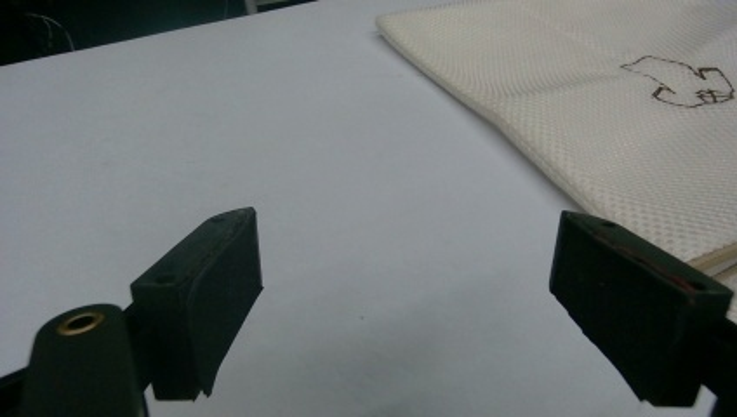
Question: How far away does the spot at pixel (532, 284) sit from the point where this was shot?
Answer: 173 millimeters

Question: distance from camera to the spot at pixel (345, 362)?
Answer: 152 millimeters

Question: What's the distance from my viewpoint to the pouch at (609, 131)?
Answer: 241 millimeters

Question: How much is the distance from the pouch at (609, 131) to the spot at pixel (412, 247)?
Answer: 159 millimeters

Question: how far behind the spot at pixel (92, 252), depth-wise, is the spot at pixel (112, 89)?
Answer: 101 millimeters

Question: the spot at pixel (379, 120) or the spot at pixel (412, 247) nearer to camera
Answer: the spot at pixel (412, 247)

